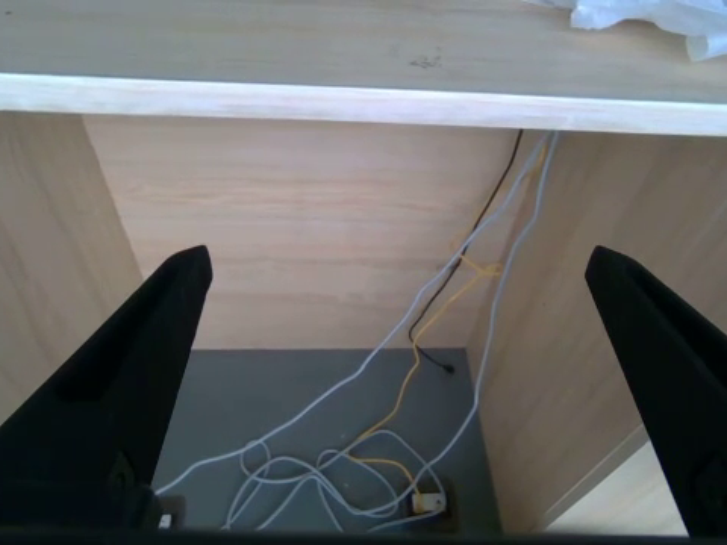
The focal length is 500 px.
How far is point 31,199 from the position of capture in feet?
2.220

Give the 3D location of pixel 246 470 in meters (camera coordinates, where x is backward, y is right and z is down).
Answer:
(-1.106, -0.257, 0.440)

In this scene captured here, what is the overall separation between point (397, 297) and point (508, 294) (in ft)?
0.858

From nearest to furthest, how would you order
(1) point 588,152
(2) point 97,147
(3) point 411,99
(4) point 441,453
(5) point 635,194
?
(3) point 411,99, (5) point 635,194, (1) point 588,152, (2) point 97,147, (4) point 441,453

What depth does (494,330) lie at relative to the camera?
3.638 feet

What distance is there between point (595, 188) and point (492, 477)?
0.703 metres

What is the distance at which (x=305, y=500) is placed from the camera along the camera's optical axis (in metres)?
1.072

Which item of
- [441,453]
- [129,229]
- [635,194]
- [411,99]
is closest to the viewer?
[411,99]

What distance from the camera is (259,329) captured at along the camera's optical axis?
4.070 feet

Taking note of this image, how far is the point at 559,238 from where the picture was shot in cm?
82.4

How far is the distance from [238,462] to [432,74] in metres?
1.058

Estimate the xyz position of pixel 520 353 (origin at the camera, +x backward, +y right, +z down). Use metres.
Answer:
(-0.971, 0.308, 0.159)

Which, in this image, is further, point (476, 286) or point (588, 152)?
point (476, 286)

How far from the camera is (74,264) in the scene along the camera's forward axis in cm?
79.4

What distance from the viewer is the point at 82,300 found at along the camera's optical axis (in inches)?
32.14

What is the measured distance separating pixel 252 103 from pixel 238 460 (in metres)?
1.044

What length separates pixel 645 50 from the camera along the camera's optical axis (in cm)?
28.9

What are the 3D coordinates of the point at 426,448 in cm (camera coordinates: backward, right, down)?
(-114.8, 14.9, 40.8)

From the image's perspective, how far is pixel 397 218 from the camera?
1002 mm

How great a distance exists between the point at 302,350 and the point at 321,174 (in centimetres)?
54.6

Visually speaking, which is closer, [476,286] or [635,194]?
[635,194]

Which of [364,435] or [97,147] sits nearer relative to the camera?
[97,147]

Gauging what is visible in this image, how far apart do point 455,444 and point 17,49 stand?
1.117 m
